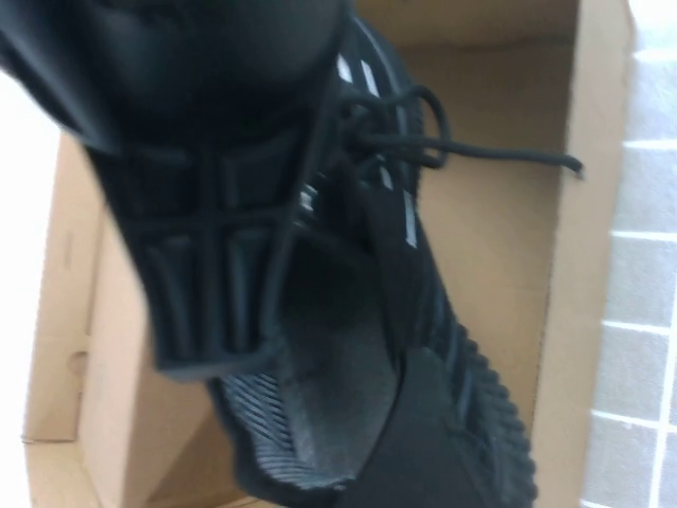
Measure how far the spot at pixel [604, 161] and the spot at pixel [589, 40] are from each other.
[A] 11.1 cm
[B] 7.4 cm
B
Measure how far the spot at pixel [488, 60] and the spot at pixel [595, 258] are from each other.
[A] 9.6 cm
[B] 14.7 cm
B
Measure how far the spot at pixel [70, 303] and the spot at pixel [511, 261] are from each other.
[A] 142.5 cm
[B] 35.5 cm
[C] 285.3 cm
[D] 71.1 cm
B
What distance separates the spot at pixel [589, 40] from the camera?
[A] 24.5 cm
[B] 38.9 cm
A
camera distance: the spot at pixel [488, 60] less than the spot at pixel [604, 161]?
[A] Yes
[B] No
B
